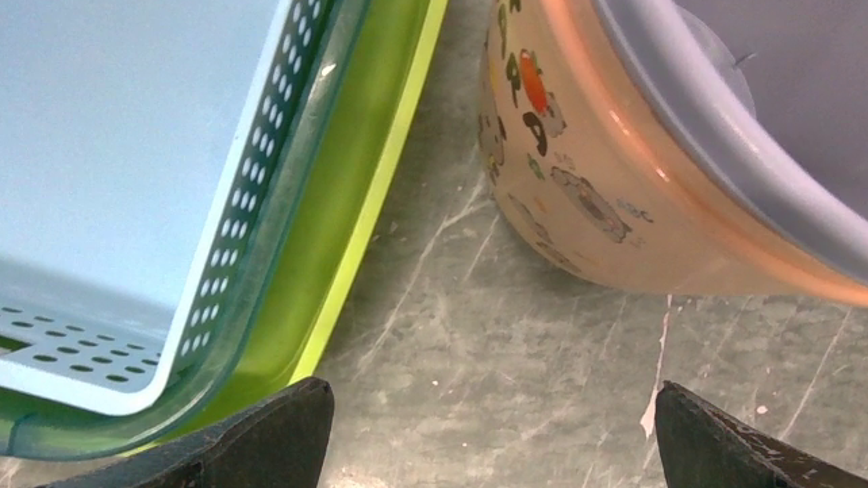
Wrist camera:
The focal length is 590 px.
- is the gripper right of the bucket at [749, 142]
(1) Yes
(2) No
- 2
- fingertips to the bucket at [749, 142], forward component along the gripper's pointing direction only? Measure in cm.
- 1.6 cm
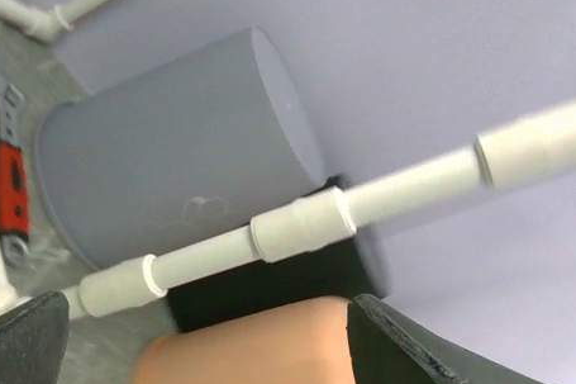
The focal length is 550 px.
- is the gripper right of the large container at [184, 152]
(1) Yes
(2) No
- 1
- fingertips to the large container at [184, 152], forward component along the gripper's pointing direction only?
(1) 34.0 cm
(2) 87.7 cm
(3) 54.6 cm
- 1
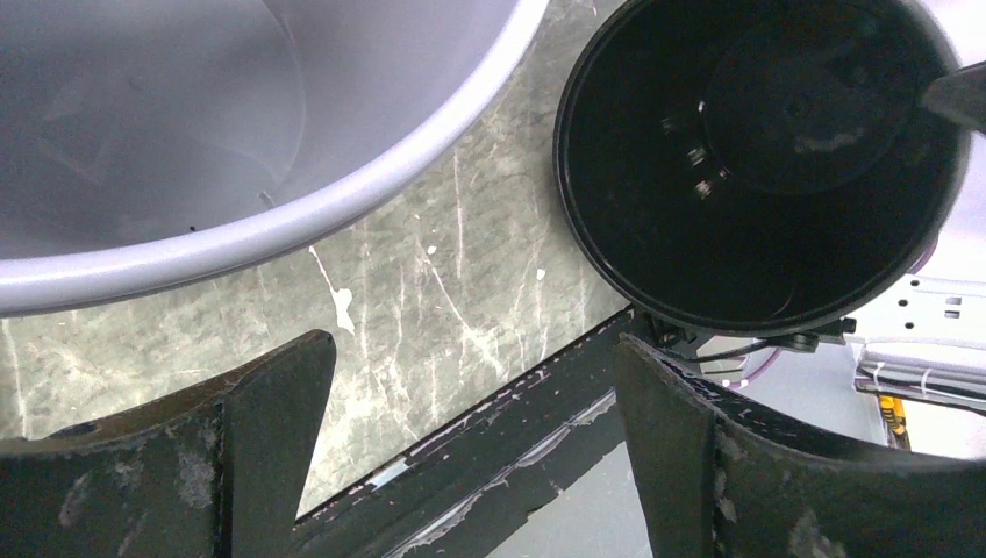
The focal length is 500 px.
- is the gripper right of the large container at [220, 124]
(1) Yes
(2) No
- 1
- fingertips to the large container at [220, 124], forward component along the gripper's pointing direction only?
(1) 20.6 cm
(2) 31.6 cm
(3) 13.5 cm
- 1
